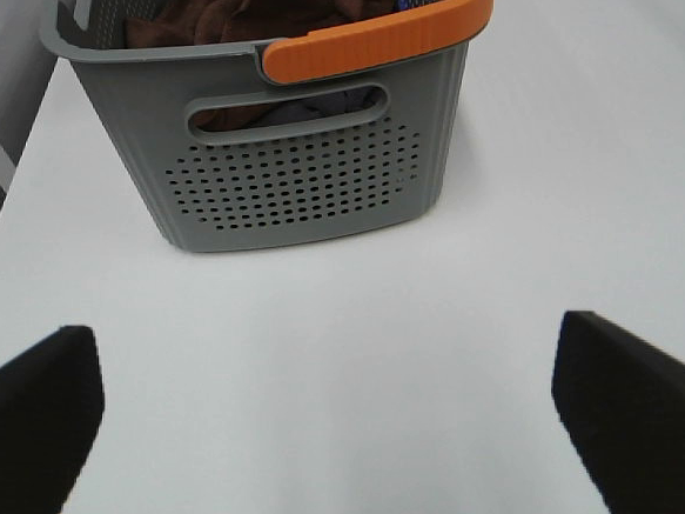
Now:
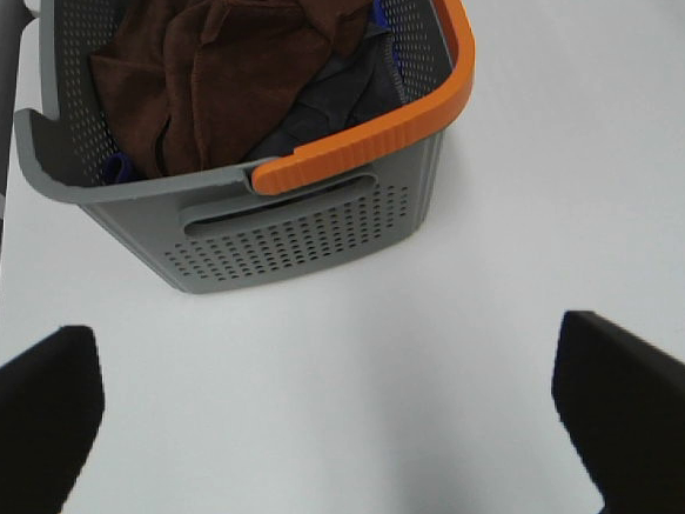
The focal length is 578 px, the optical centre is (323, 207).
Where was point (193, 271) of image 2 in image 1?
[192, 207]
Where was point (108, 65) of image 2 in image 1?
[142, 23]
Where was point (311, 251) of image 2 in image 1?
[316, 203]
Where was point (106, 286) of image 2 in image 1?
[100, 241]
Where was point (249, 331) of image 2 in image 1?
[240, 292]
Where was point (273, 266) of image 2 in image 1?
[274, 218]
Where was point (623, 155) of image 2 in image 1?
[644, 165]
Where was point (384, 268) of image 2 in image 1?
[390, 246]
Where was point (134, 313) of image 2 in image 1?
[123, 267]
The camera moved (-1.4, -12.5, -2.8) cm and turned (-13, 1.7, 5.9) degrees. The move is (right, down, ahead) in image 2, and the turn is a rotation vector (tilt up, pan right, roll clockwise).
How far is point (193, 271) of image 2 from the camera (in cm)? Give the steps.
Same point in image 1: (192, 207)
Lens distortion: small
Without the rotation = (192, 207) rotated by (13, -1.7, -5.9) degrees = (164, 88)
Disparity in y = 88 − 271 = -183 px
Pixels from centre = 88 − 207 = -119 px
Depth = (focal length × move down − pixels from centre × move ahead) / disparity = (578 × (-12.5) − (-119) × (-2.8)) / (-183) = (-7225 − 333.2) / (-183) = -7558.2 / (-183) = 41.3 cm
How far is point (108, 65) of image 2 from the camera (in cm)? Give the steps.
Same point in image 1: (142, 23)
Lens distortion: small
Without the rotation = (142, 23) rotated by (13, -1.7, -5.9) degrees = (76, -114)
Disparity in y = -114 − 65 = -179 px
Pixels from centre = -114 − 207 = -321 px
Depth = (focal length × move down − pixels from centre × move ahead) / disparity = (578 × (-12.5) − (-321) × (-2.8)) / (-179) = (-7225 − 898.8) / (-179) = -8123.8 / (-179) = 45.4 cm
